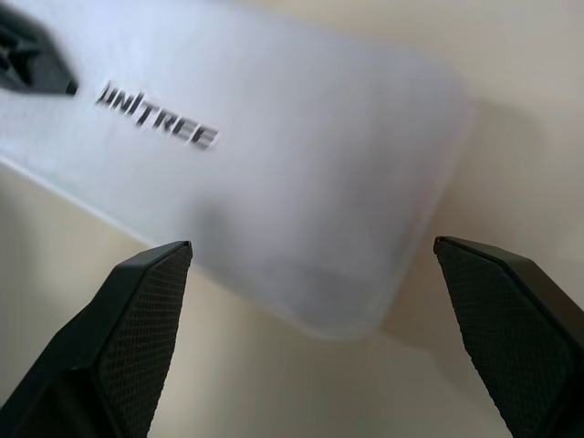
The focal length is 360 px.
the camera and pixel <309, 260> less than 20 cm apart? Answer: yep
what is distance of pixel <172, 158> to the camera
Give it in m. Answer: ~0.13 m
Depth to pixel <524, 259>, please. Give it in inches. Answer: ~3 in
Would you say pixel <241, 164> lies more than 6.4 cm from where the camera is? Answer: yep
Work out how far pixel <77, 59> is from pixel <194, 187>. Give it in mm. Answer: ~79 mm
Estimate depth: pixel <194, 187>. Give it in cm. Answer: ~12 cm
